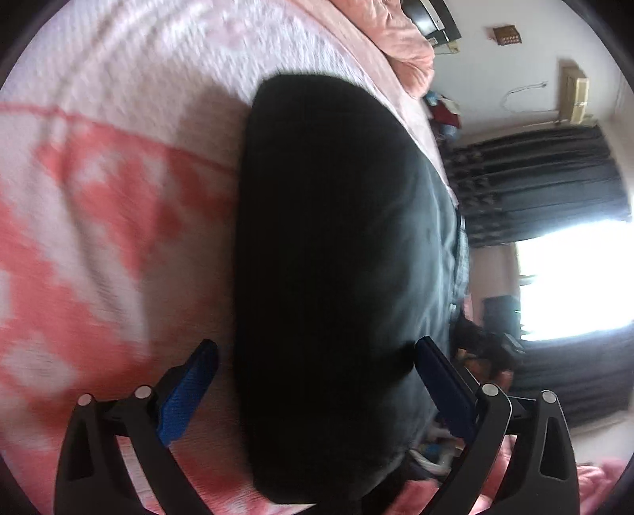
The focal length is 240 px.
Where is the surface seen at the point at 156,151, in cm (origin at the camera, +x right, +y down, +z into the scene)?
(-8.4, -6.3, 9.7)

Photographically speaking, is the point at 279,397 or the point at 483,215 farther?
the point at 483,215

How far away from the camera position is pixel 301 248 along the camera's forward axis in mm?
103

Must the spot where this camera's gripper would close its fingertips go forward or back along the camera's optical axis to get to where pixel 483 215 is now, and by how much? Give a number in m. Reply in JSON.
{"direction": "forward", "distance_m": 1.969}

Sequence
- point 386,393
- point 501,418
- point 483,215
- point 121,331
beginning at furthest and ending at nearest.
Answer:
1. point 483,215
2. point 386,393
3. point 121,331
4. point 501,418

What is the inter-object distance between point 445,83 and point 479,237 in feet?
5.178

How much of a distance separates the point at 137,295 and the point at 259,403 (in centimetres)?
7.6

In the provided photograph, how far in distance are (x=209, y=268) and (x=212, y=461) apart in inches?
4.23

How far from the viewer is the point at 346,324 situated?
10.0 centimetres

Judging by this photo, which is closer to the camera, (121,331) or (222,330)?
(121,331)

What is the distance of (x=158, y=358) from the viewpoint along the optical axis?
9.1cm

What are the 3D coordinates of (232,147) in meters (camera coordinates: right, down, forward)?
(-0.054, -0.079, 0.136)

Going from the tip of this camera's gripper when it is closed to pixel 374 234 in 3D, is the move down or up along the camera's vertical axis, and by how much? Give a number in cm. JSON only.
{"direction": "up", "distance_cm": 5.0}

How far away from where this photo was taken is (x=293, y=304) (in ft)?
0.333

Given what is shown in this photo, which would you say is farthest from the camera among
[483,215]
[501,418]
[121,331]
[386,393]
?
[483,215]

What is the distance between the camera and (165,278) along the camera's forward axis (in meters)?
0.100

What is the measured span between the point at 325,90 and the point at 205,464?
218 millimetres

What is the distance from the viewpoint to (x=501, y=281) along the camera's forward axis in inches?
77.12

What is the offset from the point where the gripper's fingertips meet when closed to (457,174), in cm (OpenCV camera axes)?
(162.1, -113.7, 218.2)

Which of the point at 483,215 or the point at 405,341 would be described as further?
the point at 483,215

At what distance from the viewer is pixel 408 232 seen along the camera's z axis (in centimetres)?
11.2

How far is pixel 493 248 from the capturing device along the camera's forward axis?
6.671 ft

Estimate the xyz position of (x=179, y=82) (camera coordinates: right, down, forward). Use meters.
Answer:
(-0.089, -0.121, 0.103)

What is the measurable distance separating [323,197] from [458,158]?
3.038 meters

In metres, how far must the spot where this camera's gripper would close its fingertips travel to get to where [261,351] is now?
0.037

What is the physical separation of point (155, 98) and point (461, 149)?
10.307ft

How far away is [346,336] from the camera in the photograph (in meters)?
0.099
